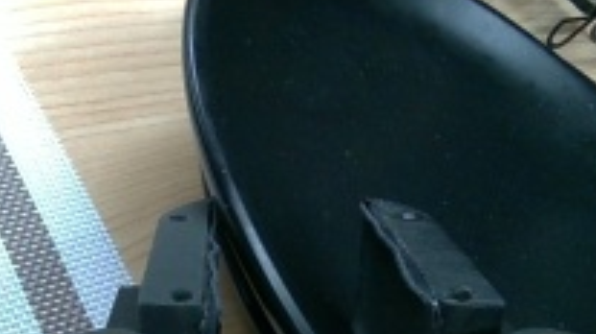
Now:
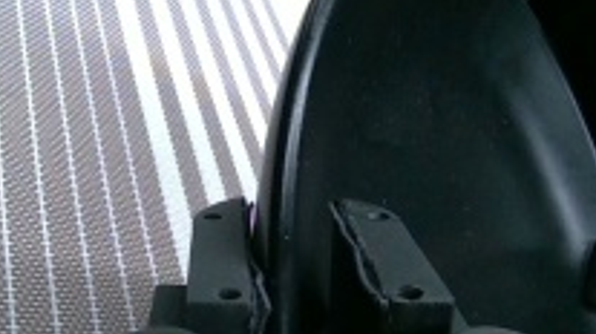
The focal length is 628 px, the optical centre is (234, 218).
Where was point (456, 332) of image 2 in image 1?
on the gripper
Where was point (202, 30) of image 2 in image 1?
out of view
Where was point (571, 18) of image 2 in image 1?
out of view
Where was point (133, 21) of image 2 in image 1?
out of view
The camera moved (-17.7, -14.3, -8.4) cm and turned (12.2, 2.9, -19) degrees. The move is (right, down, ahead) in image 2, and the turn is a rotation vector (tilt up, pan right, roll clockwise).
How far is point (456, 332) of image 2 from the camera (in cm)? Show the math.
Same point in image 1: it moves with the camera, so can't triangulate
Depth ≈ 7.5 cm
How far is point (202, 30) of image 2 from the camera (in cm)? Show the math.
Same point in image 1: out of view, so can't triangulate
Depth ≈ 33.4 cm
